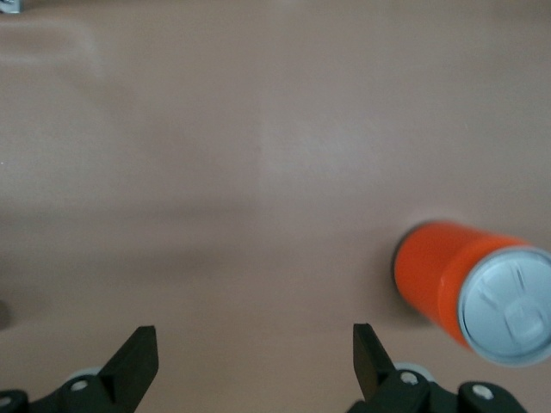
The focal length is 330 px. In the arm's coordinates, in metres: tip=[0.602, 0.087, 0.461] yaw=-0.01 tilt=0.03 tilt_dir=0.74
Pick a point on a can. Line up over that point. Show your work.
Can: at (480, 283)
Where the gripper would land: (263, 216)
Error right in the picture ≈ 0.296 m
Error up in the picture ≈ -0.074 m
Picture right, in the arm's axes = (cos(yaw), sin(yaw)) = (cos(-0.01), sin(-0.01)) = (1.000, -0.010)
Picture up, in the arm's axes = (-sin(yaw), cos(yaw)) = (0.010, 1.000)
Move = error right × picture right + error up × picture up = 0.296 × (1.000, -0.010) + (-0.074) × (0.010, 1.000) = (0.295, -0.077) m
Goal = tip + move = (0.602, 0.087) + (0.295, -0.077) = (0.897, 0.010) m
Length of the move = √(0.295² + (-0.077)²) = 0.305 m
Lined up to begin with (within 0.02 m)? 0.305 ≥ 0.02, so no
